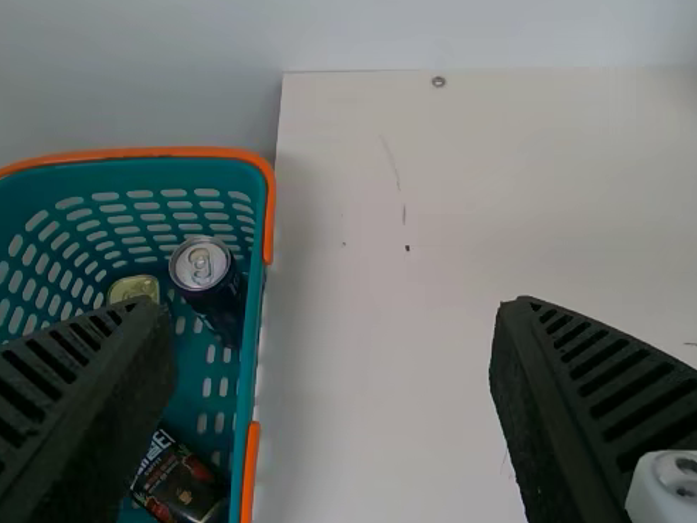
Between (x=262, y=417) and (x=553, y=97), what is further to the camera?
(x=553, y=97)

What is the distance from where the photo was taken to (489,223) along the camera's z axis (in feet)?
1.673

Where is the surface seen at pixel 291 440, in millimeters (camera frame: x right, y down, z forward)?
(-45, 140, 434)

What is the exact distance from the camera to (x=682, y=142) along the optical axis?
53.6cm

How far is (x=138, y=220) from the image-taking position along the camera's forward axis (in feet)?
1.933

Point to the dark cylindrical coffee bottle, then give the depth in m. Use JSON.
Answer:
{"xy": [184, 489], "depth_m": 0.486}

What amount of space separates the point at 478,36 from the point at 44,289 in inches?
19.86

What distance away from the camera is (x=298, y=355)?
466 mm

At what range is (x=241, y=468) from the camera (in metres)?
0.361

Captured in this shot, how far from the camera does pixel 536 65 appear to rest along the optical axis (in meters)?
0.593

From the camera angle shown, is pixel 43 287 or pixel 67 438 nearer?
pixel 67 438

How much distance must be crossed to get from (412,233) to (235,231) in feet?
0.654

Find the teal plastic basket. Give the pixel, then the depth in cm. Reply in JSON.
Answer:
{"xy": [254, 315], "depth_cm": 41.1}

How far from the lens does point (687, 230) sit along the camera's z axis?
0.492 meters

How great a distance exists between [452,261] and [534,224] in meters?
0.087

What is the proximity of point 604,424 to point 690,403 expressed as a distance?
0.013 metres

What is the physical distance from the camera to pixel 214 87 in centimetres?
62.7

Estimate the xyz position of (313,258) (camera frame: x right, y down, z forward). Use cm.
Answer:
(-3.1, -0.3, 50.6)

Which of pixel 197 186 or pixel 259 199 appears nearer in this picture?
pixel 259 199
